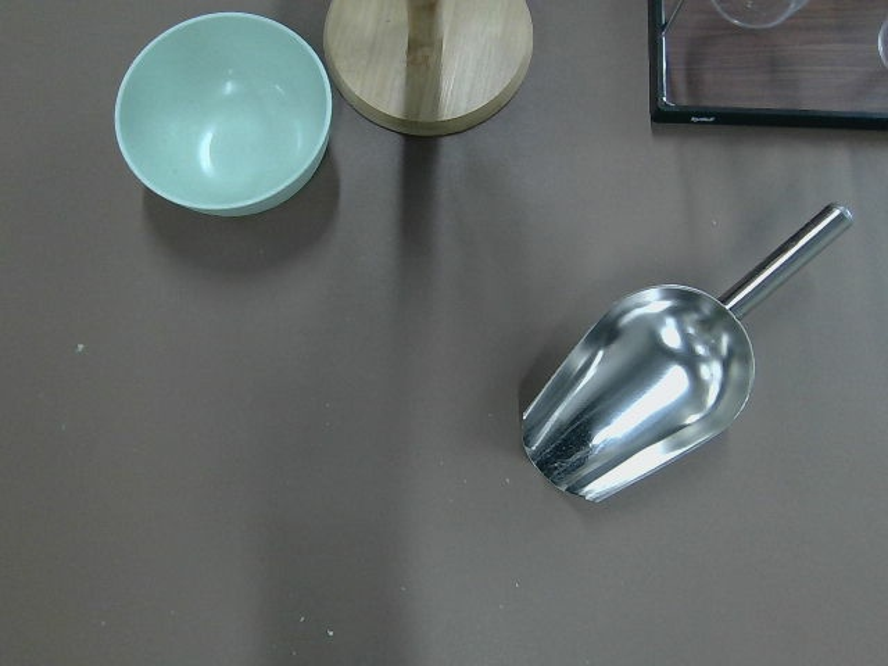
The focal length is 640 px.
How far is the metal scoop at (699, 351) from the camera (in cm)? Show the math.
Physical span ≈ 8.9 cm
Opposite edges: (661, 286), (736, 414)
Apparent span = √((736 - 661)² + (414 - 286)²) = 148 px
Distance = focal length × physical span / apparent span = 640 × 8.9 / 148 = 38.5 cm
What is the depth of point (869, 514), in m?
0.408
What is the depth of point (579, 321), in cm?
43.2
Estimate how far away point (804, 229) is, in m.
0.389
